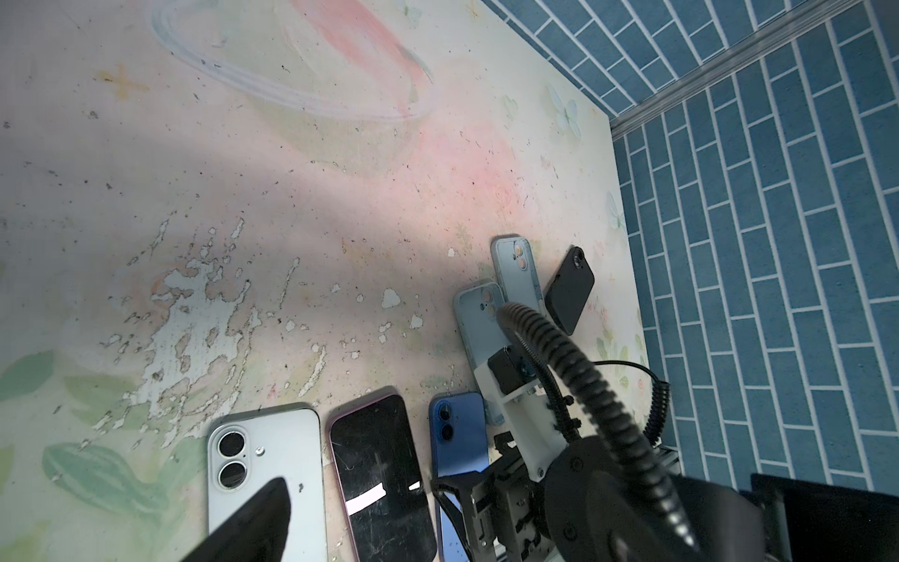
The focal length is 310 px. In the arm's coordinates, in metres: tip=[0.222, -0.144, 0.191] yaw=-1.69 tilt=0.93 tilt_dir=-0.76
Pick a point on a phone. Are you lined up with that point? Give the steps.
Phone: at (372, 447)
Where the gripper would land if it went straight down: (281, 431)
Error right in the image: about 0.072 m
Error up in the image: about -0.018 m
Image right, in the arm's axes = (cos(yaw), sin(yaw)) = (cos(-1.69), sin(-1.69)) = (-0.119, -0.993)
Image up, in the arm's axes = (-sin(yaw), cos(yaw)) = (0.993, -0.119)
Move = error right * image right + error up * image up = 0.072 * (-0.119, -0.993) + (-0.018) * (0.993, -0.119) = (-0.026, -0.069) m
New position = tip + move = (0.222, -0.144) + (-0.026, -0.069) = (0.196, -0.213) m
Length of the move = sqrt((-0.026)^2 + (-0.069)^2) = 0.074 m
Lined up (within 0.02 m)? 0.074 >= 0.02, so no
